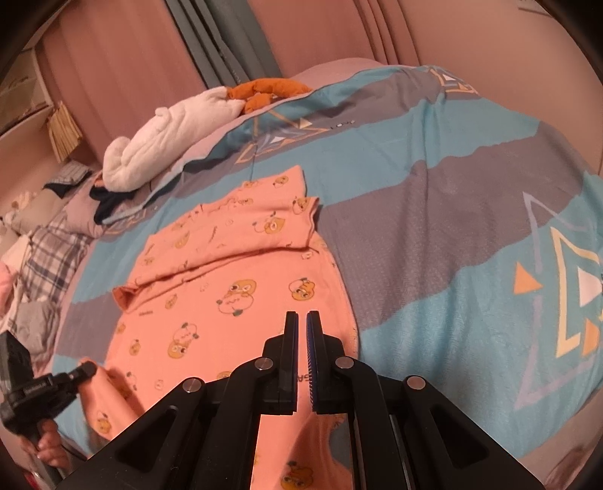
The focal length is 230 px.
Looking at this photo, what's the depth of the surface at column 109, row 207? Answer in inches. 26.1 inches
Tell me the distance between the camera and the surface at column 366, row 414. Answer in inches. 2.1 inches
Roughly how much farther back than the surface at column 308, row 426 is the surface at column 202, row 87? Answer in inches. 34.4 inches
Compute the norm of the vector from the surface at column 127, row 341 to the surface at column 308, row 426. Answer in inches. 11.0 inches
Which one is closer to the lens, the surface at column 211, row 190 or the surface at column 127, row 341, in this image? The surface at column 127, row 341
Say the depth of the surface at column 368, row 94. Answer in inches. 18.8 inches
